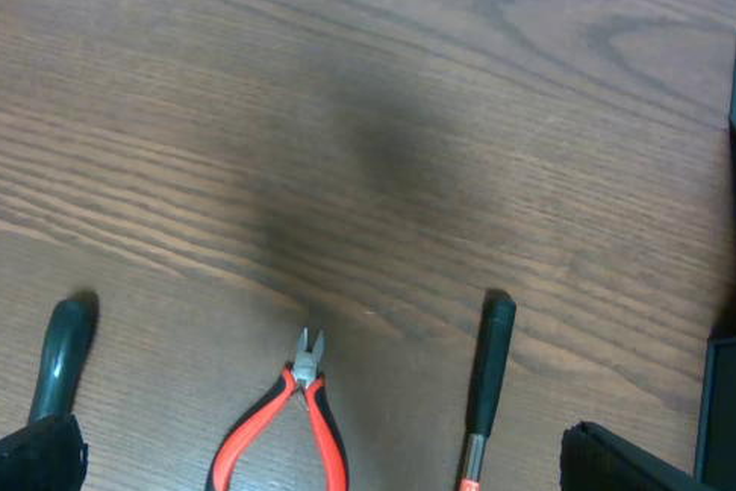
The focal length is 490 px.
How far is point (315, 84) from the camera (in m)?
0.33
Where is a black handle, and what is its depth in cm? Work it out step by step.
Position in the image: (497, 306)
Endpoints: (477, 432), (502, 292)
Span in the image = √((502 - 477)² + (432 - 292)²) = 142 px
Physical span ≈ 8.3 cm
Depth = focal length · physical span / span in the image = 490 · 8.3 / 142 = 28.6 cm
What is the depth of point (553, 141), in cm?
33.3
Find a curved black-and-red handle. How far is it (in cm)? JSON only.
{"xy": [255, 420], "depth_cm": 26.9}
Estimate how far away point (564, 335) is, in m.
0.30
